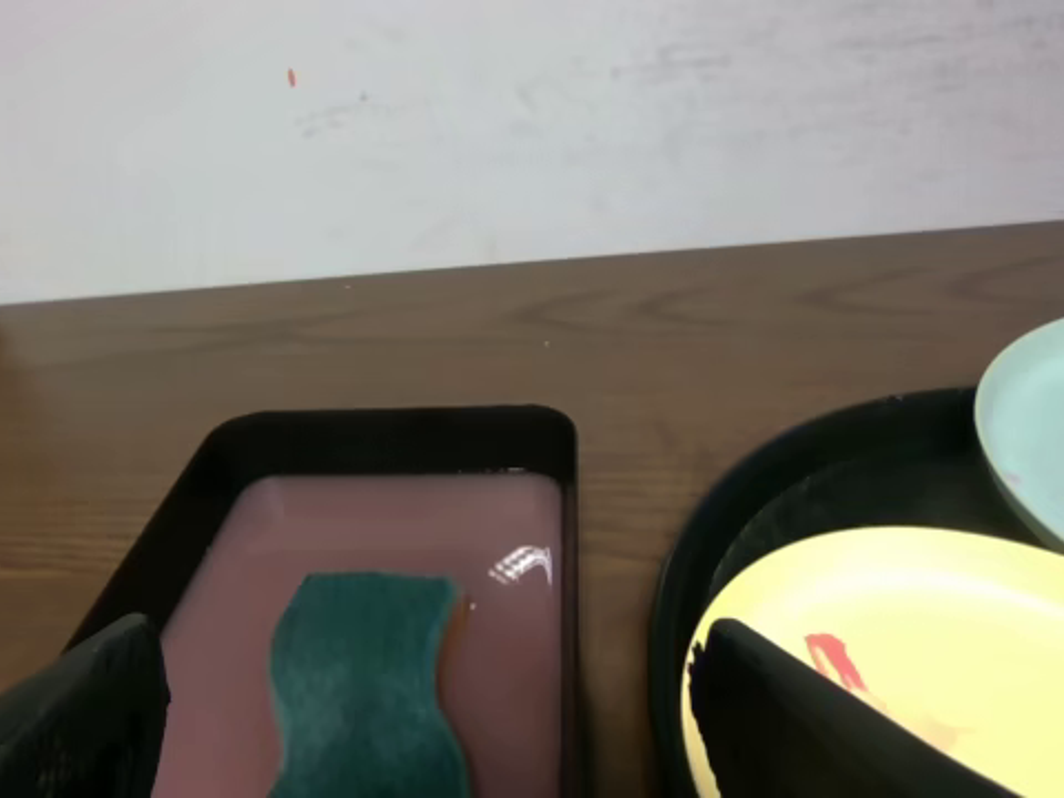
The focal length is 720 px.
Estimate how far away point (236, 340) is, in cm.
55.4
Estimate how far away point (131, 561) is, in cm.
30.5
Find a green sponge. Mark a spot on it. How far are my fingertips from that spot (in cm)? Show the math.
Where the fingertips would meet: pixel (423, 654), depth: about 9.5 cm
Green sponge: pixel (369, 739), depth: about 23.0 cm
Forward = object depth - fingertip depth = 23.0 - 9.5 = 13.5 cm
Right of the fingertips: about -1.9 cm
Down from the fingertips: about 7.5 cm
Straight-line distance = sqrt(forward^2 + right^2 + down^2) = sqrt(13.5^2 + (-1.9)^2 + 7.5^2) = 15.6 cm
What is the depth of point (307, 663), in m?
0.260
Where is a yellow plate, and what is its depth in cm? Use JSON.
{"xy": [965, 628], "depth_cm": 25.8}
